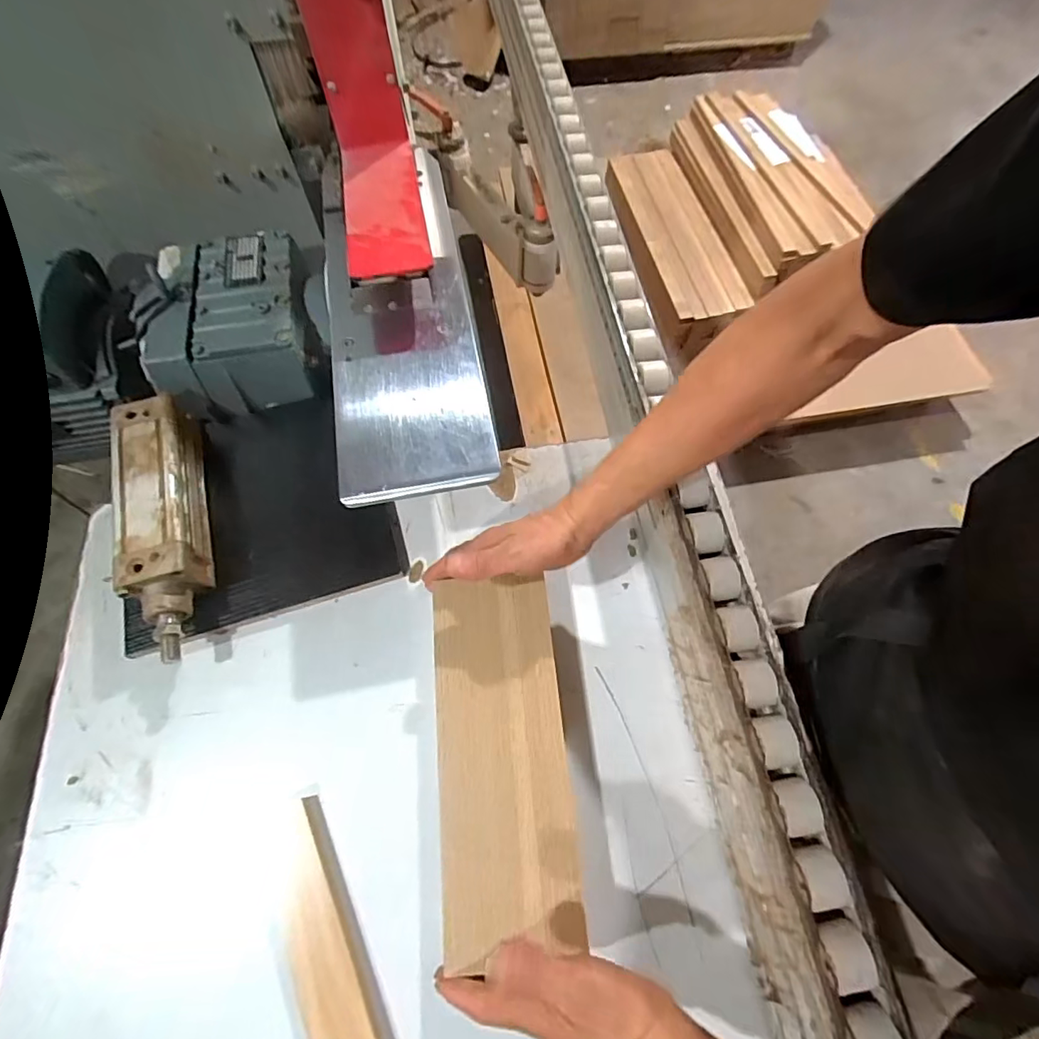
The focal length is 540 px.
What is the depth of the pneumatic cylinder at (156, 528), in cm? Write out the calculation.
Edge pixels: (161, 395), (165, 661)
Physical span ≈ 26.8 cm
Span in the image = √((165 − 161)² + (661 − 395)²) = 266 px
Distance = focal length × physical span ÷ span in the image = 540 × 26.8 ÷ 266 = 54.4 cm
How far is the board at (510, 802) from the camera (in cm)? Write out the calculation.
Edge pixels: (469, 582), (482, 973)
Physical span ≈ 32.7 cm
Span in the image = √((482 − 469)² + (973 − 582)²) = 391 px
Distance = focal length × physical span ÷ span in the image = 540 × 32.7 ÷ 391 = 45.2 cm
